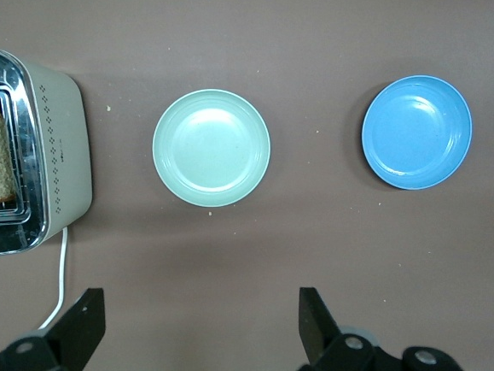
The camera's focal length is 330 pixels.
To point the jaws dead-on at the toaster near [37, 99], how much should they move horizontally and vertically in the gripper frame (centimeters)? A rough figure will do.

left by 22 centimeters and up by 13 centimeters

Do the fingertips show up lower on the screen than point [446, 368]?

no

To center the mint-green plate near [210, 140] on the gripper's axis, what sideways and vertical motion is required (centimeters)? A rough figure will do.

left by 1 centimeter, up by 8 centimeters

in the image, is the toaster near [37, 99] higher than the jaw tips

yes

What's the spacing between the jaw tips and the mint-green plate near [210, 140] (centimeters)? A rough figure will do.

43 centimeters

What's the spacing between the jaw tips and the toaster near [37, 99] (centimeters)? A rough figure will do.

35 centimeters

